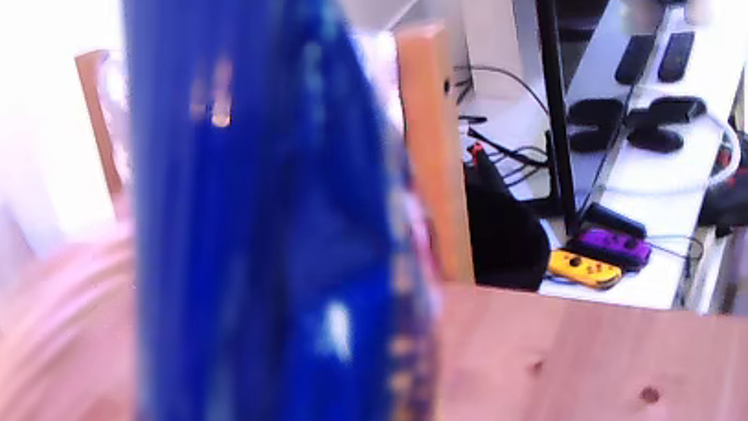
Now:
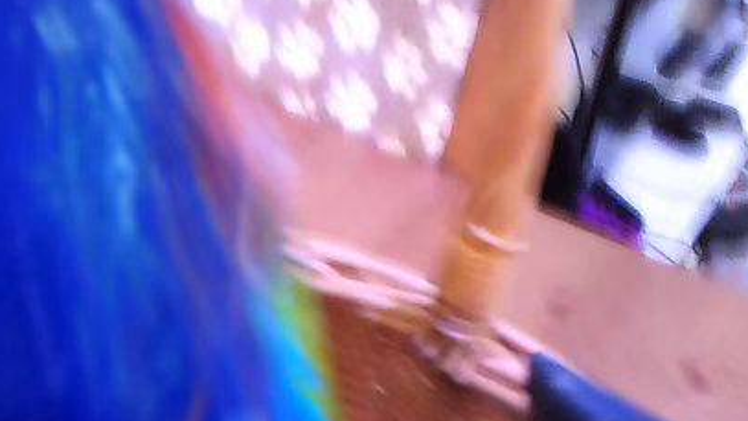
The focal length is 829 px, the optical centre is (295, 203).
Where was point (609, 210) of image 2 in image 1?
[611, 228]
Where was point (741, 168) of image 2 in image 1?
[718, 146]
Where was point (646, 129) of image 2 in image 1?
[622, 141]
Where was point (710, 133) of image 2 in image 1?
[680, 125]
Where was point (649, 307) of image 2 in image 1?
[610, 345]
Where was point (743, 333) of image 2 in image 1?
[686, 344]
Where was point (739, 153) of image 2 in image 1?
[713, 133]
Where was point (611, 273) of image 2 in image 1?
[575, 325]
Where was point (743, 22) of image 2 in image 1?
[682, 9]
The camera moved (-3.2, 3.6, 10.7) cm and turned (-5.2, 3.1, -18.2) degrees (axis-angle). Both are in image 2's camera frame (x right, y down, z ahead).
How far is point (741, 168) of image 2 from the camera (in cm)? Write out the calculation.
Match in image 1: (718, 146)
Lens distortion: small
With the camera's turn undone = (718, 146) rotated by (5.2, -3.1, 18.2) degrees = (673, 199)
Shift in x = 673 − 741 = -68 px
Pixels from centre = 673 − 295 = 378 px
Depth = (focal length × move right − pixels from centre × move ahead) ÷ shift = (829 × (-3.2) − 378 × 10.7) ÷ (-68) = (-2652.8 − 4044.6) ÷ (-68) = -6697.4 ÷ (-68) = 98.5 cm
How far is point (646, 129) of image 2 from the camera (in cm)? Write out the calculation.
Match in image 1: (622, 141)
Lens distortion: small
With the camera's turn undone = (622, 141) rotated by (5.2, -3.1, 18.2) degrees = (588, 165)
Shift in x = 588 − 646 = -58 px
Pixels from centre = 588 − 295 = 293 px
Depth = (focal length × move right − pixels from centre × move ahead) ÷ shift = (829 × (-3.2) − 293 × 10.7) ÷ (-58) = (-2652.8 − 3135.1) ÷ (-58) = -5787.9 ÷ (-58) = 99.8 cm
